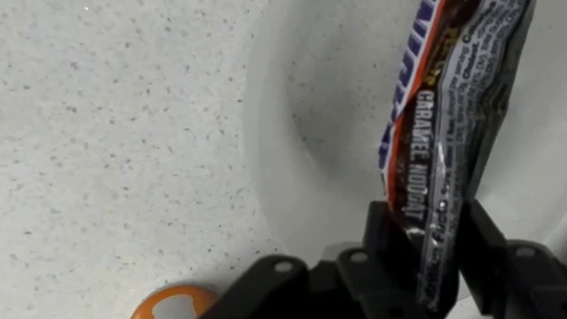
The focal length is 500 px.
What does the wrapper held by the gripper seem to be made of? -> It seems to be made of thin, shiny plastic film.
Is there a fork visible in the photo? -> No, no fork is visible.
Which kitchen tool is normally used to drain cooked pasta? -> A colander
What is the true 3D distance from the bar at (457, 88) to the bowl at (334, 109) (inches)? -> 6.2 in
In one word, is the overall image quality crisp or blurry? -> Blurry
